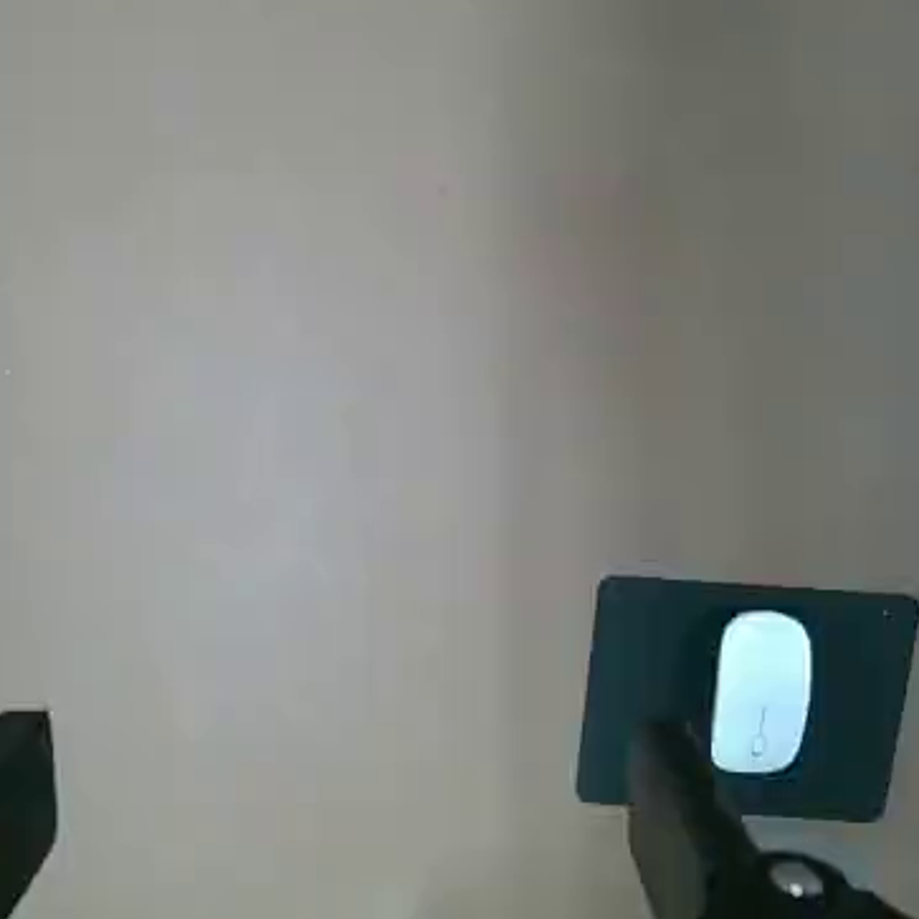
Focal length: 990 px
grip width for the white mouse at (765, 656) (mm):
60
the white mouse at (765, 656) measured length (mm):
108
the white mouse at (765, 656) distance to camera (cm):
61.5
